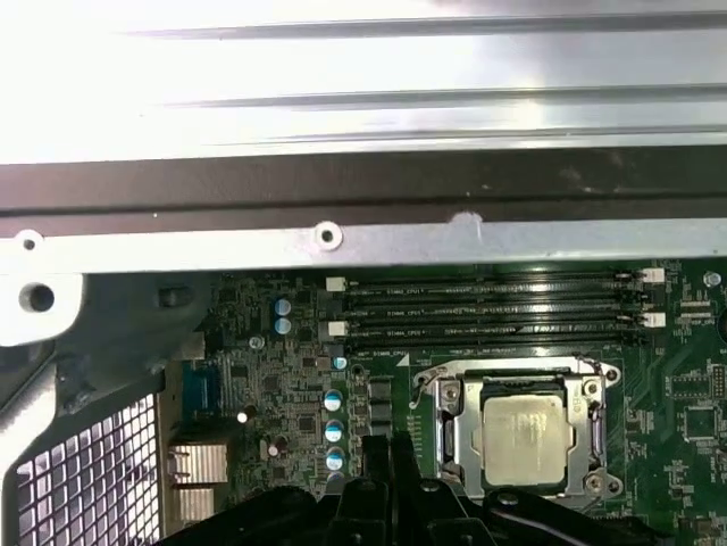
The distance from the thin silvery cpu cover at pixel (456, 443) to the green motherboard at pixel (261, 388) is 9.8 centimeters.
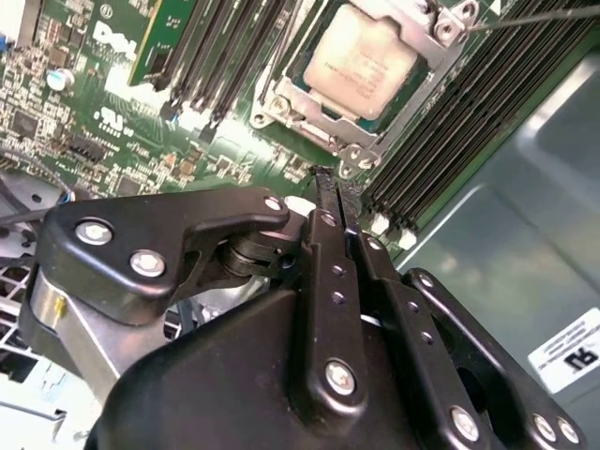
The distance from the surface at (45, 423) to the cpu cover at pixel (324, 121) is 21.4 centimeters.
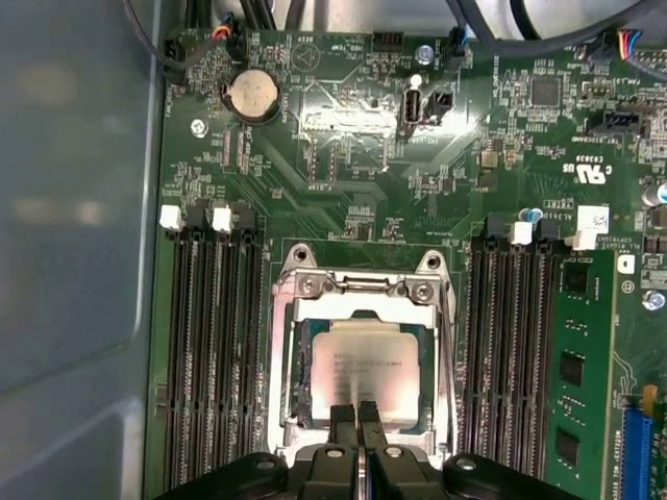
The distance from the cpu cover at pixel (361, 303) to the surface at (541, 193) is 8.9 centimeters.
